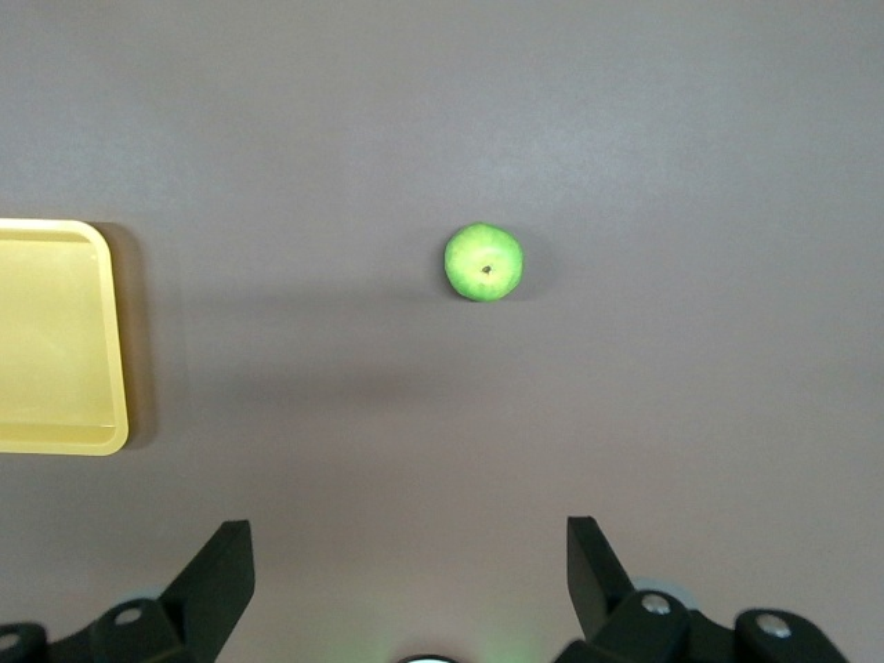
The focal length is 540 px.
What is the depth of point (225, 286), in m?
0.587
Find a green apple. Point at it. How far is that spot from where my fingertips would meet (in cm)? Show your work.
Where the fingertips would meet: pixel (410, 528), depth ≈ 16.4 cm
Green apple: pixel (484, 256), depth ≈ 50.3 cm
Forward = object depth - fingertip depth = 50.3 - 16.4 = 33.9 cm
Right of the fingertips ≈ 4.7 cm
Down from the fingertips ≈ -13.3 cm
Total distance = √(forward² + right² + down²) = √(33.9² + 4.7² + (-13.3)²) = 36.7 cm
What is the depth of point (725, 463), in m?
0.603
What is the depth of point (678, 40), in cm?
51.4
